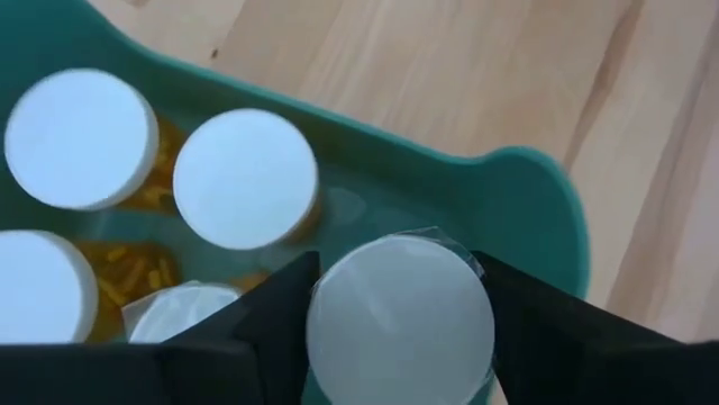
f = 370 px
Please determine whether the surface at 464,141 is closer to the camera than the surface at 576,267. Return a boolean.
False
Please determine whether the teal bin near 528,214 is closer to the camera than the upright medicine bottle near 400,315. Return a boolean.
False
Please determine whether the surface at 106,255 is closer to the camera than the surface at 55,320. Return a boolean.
False
